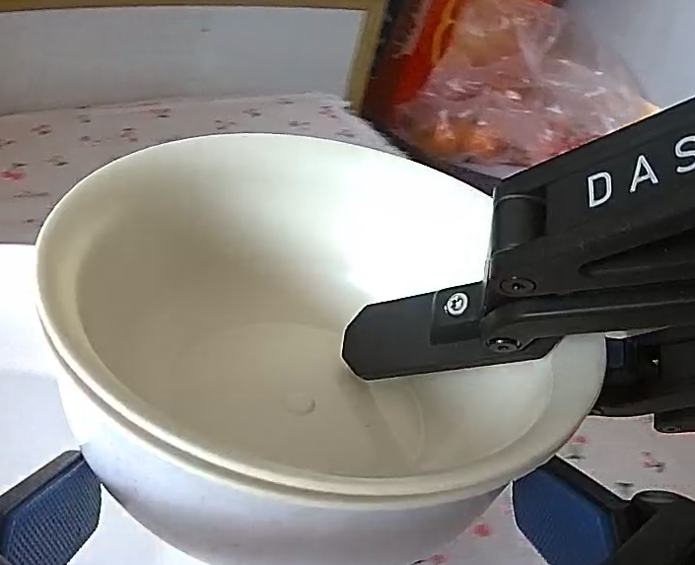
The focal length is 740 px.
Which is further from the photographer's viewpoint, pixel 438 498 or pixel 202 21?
pixel 202 21

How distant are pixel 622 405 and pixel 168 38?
41.7 cm

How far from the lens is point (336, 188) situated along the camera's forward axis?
7.13 inches

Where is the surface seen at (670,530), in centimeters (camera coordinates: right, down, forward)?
(4.3, 3.3, 8.7)

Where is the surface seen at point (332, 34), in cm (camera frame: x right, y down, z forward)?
(-1.0, -19.9, 56.6)

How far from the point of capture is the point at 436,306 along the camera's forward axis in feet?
0.481

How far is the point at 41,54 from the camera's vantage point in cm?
42.9

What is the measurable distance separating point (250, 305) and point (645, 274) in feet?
0.317

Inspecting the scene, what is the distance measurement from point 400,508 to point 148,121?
40.5 centimetres

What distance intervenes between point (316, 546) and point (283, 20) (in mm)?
488

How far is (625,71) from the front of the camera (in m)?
0.811

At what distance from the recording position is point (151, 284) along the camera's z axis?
157 millimetres

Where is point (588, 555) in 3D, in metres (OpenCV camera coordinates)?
(0.039, 0.043, 0.107)

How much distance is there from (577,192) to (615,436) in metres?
0.230

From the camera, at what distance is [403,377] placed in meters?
0.171

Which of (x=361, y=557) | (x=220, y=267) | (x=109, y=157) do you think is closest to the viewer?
(x=361, y=557)

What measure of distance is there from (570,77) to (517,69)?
62 millimetres

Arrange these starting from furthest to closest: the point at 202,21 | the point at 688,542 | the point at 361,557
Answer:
the point at 202,21, the point at 361,557, the point at 688,542

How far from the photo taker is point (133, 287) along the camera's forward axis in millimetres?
152

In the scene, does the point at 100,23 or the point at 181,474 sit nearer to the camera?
the point at 181,474

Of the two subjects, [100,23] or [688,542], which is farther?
[100,23]

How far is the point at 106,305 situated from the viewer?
5.61 inches

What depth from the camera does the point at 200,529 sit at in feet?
0.352
